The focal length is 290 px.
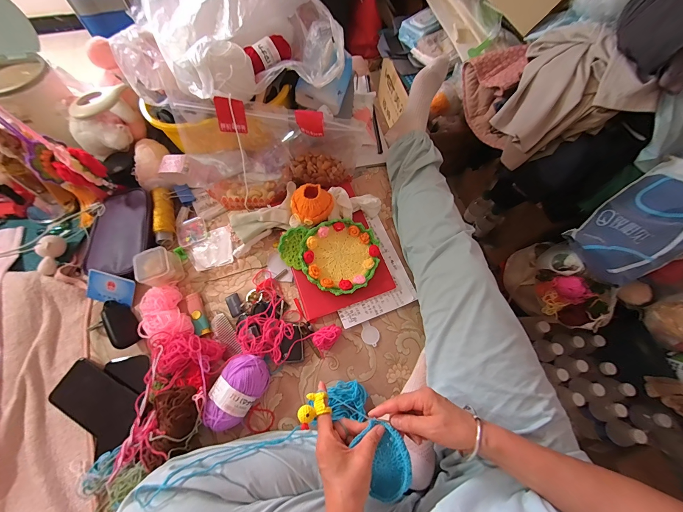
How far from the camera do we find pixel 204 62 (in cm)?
31.8

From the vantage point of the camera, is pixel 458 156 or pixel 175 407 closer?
pixel 175 407

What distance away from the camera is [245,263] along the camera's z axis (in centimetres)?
56.7

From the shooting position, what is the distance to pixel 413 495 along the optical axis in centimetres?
40.3

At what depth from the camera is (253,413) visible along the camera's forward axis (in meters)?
0.474

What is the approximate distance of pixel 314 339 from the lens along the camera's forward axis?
50.4 centimetres

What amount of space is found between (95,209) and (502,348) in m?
0.796

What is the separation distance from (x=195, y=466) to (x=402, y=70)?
135.8 cm

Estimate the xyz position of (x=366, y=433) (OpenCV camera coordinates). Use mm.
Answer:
(33, 228, 370)

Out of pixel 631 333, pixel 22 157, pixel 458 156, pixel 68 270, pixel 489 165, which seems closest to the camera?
pixel 22 157

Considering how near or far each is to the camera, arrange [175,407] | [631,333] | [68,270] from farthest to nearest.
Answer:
[631,333]
[68,270]
[175,407]

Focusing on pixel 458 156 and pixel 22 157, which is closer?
pixel 22 157

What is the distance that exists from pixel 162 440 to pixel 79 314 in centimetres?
29.6

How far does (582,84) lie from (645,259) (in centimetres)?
40.8

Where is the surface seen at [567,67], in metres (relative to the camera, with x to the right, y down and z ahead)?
(0.508, -0.423, 0.648)

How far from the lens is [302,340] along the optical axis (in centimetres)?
51.6

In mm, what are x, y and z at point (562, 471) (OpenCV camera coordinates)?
(243, 237, 317)

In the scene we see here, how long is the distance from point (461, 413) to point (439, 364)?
95 millimetres

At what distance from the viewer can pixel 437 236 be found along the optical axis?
51.9 cm

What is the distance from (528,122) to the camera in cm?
70.6

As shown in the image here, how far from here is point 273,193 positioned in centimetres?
59.0

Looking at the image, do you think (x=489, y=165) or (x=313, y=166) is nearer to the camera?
(x=313, y=166)

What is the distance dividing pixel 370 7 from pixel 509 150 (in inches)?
42.56
